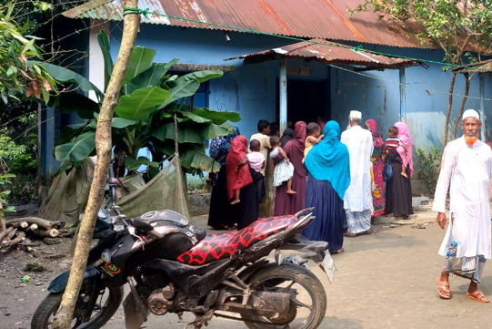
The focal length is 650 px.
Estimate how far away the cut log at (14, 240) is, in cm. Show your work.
Edge pixels: (0, 242), (25, 238)
Actual size ≈ 31.1 cm
Size in pixels = √((25 − 0)² + (242 − 238)²) = 25 px
Distance = focal length × actual size / size in pixels = 650 × 31.1 / 25 = 808.6 cm
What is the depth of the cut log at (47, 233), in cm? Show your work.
Edge pixels: (33, 233), (59, 233)
Actual size ≈ 34.2 cm
Size in pixels = 59 − 33 = 26 px
Distance = focal length × actual size / size in pixels = 650 × 34.2 / 26 = 855.0 cm
